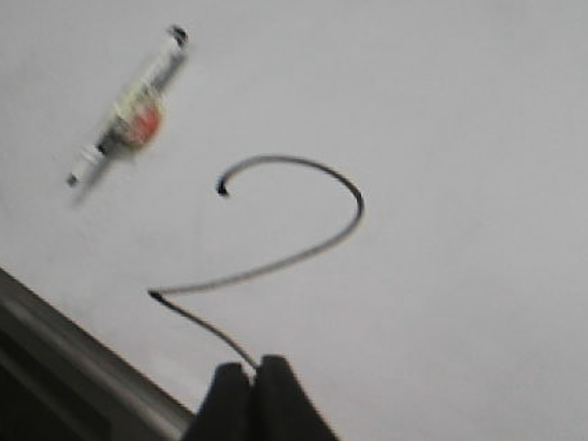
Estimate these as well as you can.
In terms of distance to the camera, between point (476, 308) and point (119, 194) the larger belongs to point (119, 194).
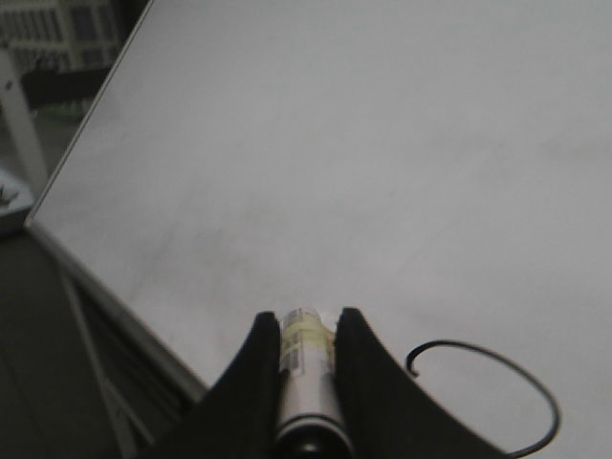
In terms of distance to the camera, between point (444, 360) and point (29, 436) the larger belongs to point (29, 436).
